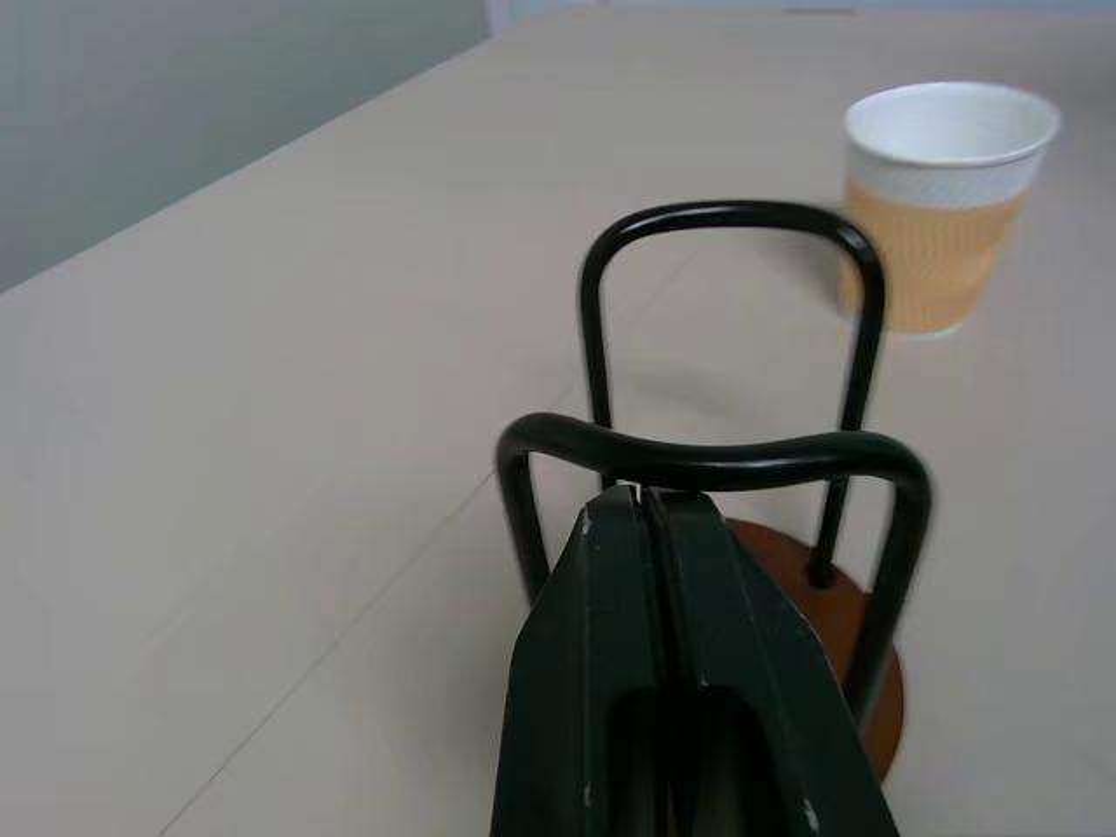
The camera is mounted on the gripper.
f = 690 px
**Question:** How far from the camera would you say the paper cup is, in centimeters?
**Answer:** 26 cm

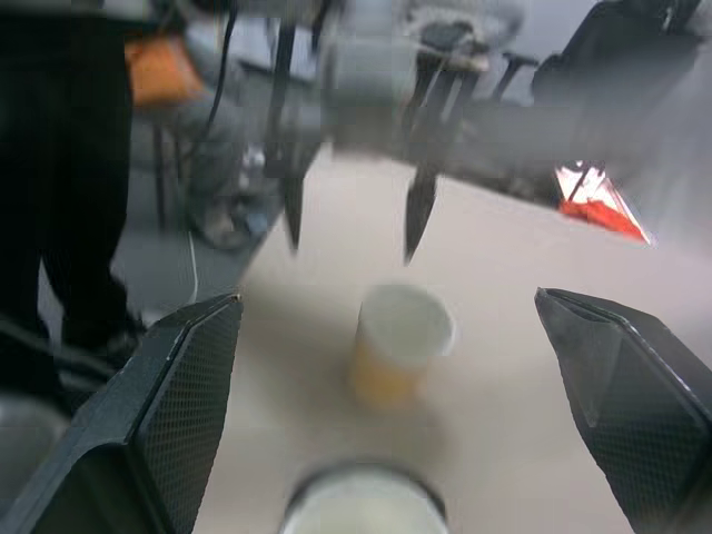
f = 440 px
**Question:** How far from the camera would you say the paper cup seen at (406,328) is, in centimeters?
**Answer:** 32 cm

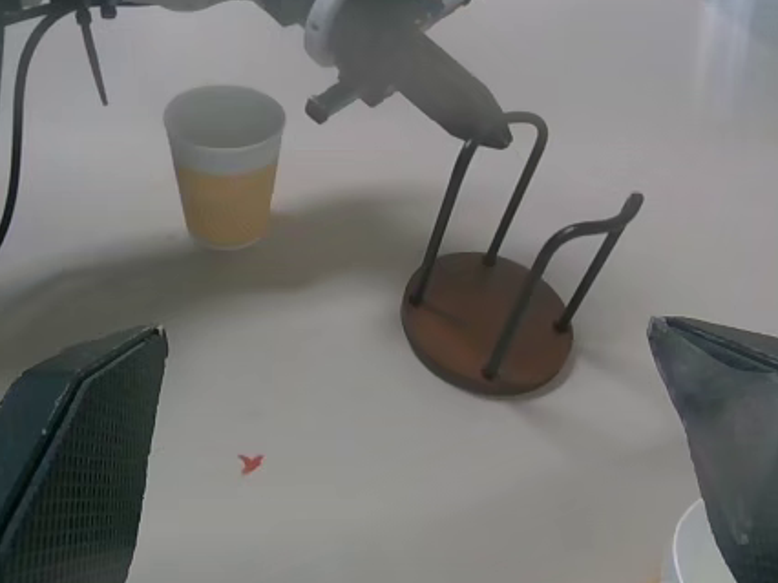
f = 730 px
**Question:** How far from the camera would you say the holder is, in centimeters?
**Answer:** 44 cm

